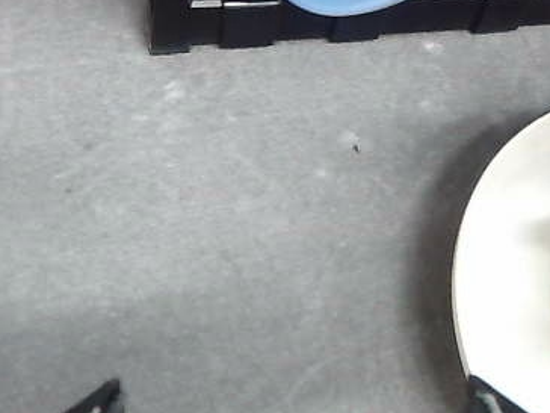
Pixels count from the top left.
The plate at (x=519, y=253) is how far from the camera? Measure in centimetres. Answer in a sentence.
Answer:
The plate at (x=519, y=253) appears at a camera distance of 28.7 cm.
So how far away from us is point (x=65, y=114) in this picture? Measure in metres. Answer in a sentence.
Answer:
The camera sees point (x=65, y=114) at a depth of 0.277 m.
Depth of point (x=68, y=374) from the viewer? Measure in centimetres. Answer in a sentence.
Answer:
The depth of point (x=68, y=374) is 23.9 cm.
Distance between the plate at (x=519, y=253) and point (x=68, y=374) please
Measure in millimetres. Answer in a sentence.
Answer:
A straight line from the plate at (x=519, y=253) to point (x=68, y=374) would be 185 mm long.
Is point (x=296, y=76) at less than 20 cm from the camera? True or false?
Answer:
False.
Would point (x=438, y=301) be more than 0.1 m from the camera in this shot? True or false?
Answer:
True.
